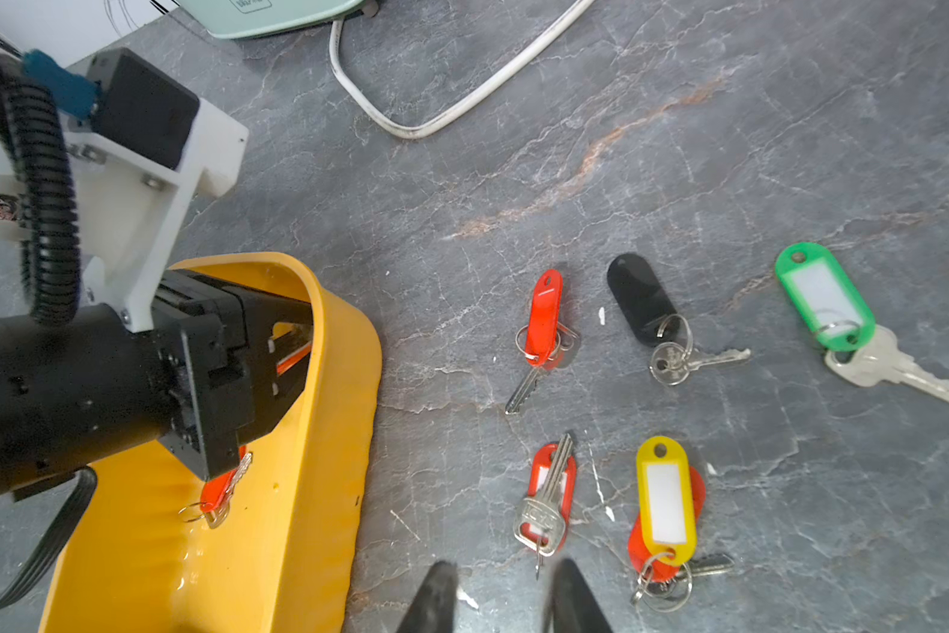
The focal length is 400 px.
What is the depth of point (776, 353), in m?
0.18
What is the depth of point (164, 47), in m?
0.46
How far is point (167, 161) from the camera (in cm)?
15.7
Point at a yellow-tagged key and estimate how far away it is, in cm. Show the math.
Position in the image: (660, 459)
Endpoints: (640, 503), (692, 498)
Apparent span = √((692 − 640)² + (503 − 498)²) = 52 px
Real span ≈ 2.2 cm
Distance = focal length × real span ÷ apparent span = 400 × 2.2 ÷ 52 = 16.9 cm
